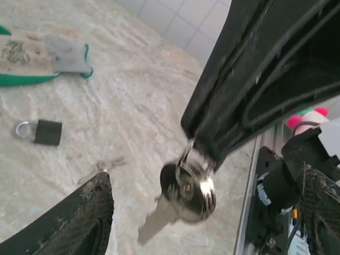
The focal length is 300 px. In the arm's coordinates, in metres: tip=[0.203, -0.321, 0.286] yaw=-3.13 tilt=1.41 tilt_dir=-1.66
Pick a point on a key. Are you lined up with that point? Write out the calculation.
Key: at (180, 193)
Where the gripper would land if lowered vertically: (206, 187)
Error right in the image ≈ -0.010 m
Error up in the image ≈ -0.007 m
Image right, in the arm's axes = (cos(yaw), sin(yaw)) = (cos(-3.13), sin(-3.13)) = (-1.000, -0.012)
Image up, in the arm's axes = (-sin(yaw), cos(yaw)) = (0.012, -1.000)
Move = error right · image right + error up · image up = -0.010 · (-1.000, -0.012) + (-0.007) · (0.012, -1.000) = (0.010, 0.007) m
Goal = tip + move = (0.203, -0.321) + (0.010, 0.007) = (0.213, -0.314) m
Distance to move = √(0.010² + 0.007²) = 0.012 m
Lined up (within 0.02 m)? 0.012 < 0.02, so yes
